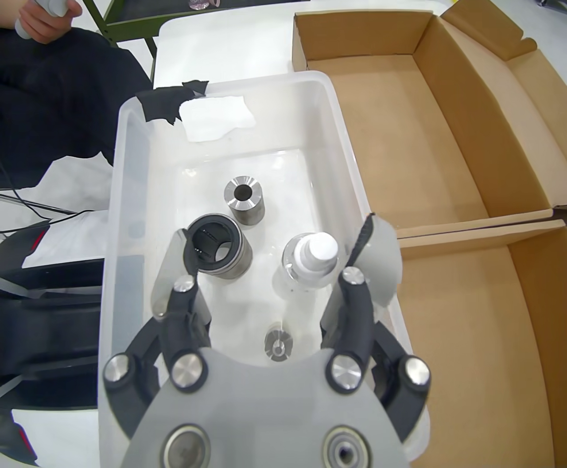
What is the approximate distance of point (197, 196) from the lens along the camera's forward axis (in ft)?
0.87

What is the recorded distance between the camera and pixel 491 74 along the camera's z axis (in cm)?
24.9

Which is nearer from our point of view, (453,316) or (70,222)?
(453,316)

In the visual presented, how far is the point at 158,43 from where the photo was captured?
36.4 cm

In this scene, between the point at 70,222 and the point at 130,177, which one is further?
the point at 70,222

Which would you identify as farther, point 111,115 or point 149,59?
point 149,59

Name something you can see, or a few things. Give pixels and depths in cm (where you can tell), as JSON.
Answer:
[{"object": "black-lined bearing", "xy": [219, 251], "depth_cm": 23.6}, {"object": "steel bushing", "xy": [243, 199], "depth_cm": 21.3}, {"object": "white cap", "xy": [312, 261]}]

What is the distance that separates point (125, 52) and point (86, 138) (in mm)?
195

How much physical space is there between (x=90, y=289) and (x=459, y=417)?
2.721 feet

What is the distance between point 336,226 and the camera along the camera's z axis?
0.675ft

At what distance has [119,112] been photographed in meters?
0.18

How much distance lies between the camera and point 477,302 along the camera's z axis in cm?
21.3

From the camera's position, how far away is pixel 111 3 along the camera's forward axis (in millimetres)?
636

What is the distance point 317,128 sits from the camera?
0.737 ft

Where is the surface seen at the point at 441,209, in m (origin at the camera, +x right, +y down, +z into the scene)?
(0.202, -0.018, 0.246)

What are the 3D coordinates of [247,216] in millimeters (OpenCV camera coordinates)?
(-29, -9, 221)

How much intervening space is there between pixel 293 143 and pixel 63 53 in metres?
0.44

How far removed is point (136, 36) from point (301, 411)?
99.6 cm
